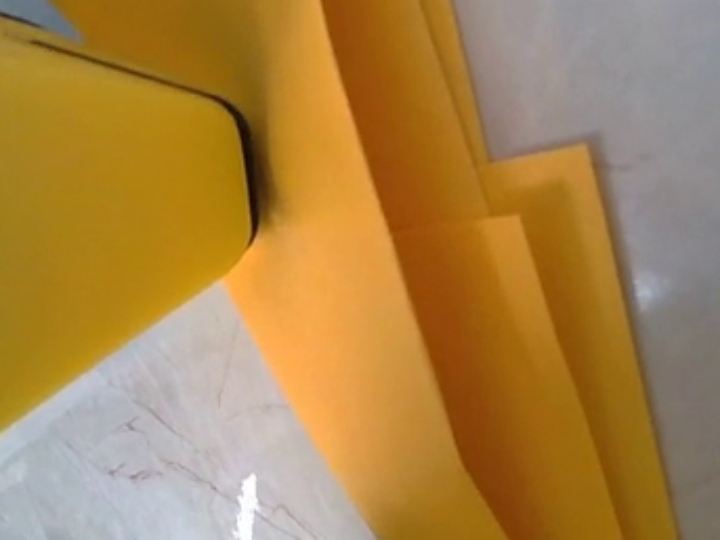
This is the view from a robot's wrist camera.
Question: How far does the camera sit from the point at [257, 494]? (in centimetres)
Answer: I'd say 10.9 centimetres.

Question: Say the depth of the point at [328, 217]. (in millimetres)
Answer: I'd estimate 77 millimetres.

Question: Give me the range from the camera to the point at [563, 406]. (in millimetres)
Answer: Depth: 66 millimetres.

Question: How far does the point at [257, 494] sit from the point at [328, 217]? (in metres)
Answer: Roughly 0.048 metres in a straight line.

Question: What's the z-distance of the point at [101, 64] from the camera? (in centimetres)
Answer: 6.9 centimetres, roughly.

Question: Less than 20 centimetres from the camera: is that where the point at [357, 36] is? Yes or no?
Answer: Yes

